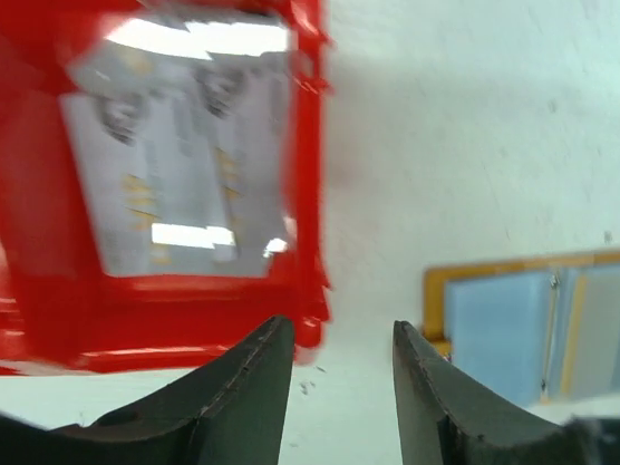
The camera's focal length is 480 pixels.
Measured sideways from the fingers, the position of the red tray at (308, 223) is 1.4 cm to the left.
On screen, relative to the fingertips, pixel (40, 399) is lower.
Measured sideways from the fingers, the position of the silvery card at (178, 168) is 7.8 cm to the left.
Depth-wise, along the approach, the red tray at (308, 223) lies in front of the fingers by 5.1 cm.
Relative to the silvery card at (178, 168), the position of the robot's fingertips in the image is lower.
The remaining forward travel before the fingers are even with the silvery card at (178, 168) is 9.6 cm.
